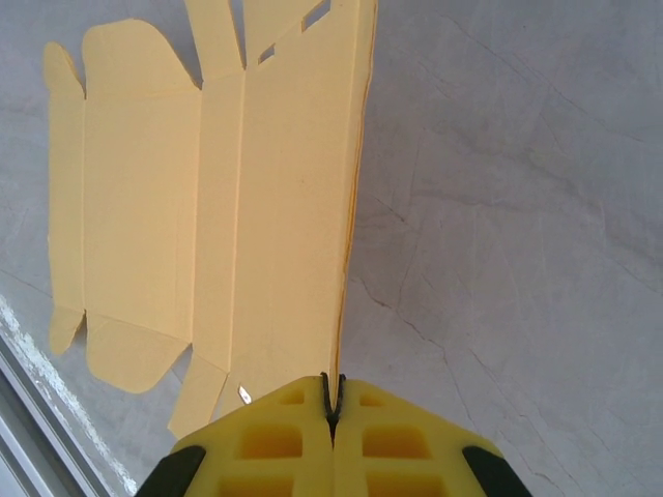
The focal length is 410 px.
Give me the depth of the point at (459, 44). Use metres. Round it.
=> approximately 0.25 m
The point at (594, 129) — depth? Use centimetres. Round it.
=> approximately 23 cm
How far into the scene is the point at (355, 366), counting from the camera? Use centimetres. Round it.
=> approximately 26 cm
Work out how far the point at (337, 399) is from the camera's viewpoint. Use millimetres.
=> approximately 78 mm
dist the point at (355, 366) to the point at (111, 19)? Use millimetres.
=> approximately 297 mm
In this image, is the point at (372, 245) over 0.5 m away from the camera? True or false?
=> false
